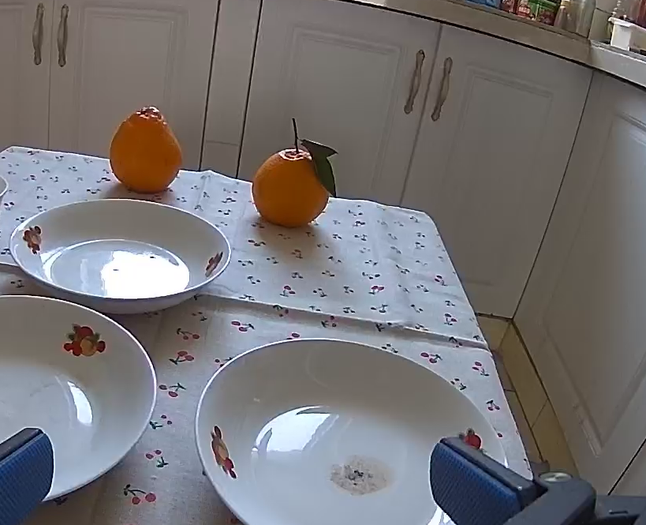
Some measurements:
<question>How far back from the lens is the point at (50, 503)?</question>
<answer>0.256 metres.</answer>
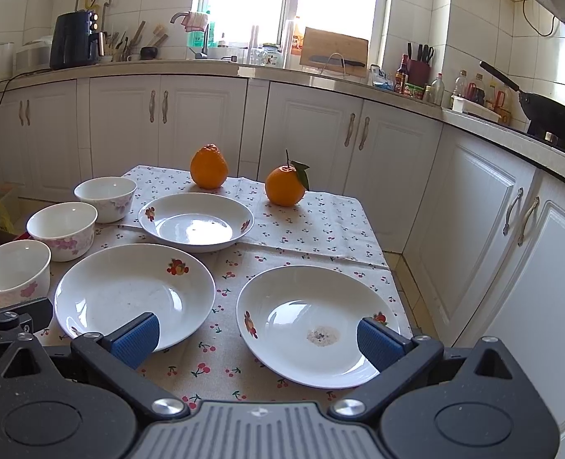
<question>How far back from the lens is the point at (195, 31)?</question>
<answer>1.363 metres.</answer>
